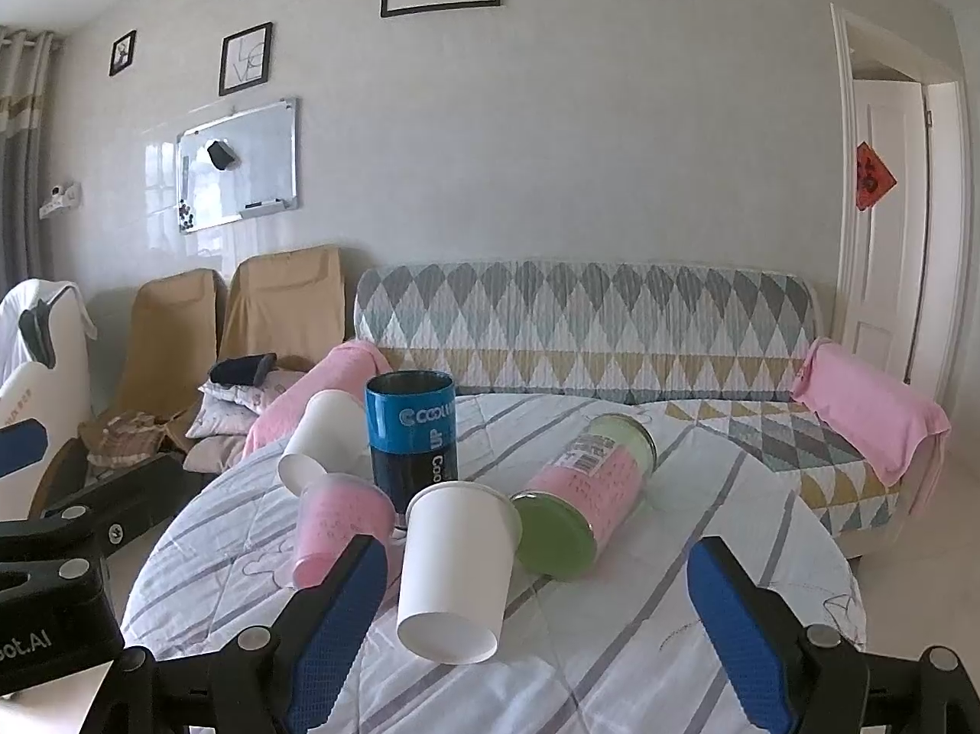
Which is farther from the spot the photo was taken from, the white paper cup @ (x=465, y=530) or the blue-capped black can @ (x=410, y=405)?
The blue-capped black can.
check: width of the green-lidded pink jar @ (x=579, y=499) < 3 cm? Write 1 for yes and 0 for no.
0
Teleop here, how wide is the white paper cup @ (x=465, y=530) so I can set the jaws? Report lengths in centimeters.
5.6 cm.
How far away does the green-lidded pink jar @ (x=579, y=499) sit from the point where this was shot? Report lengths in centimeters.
27.3 cm.
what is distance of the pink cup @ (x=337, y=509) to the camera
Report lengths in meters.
0.263 m.
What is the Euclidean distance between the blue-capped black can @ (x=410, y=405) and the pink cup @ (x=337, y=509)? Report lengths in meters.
0.081 m.
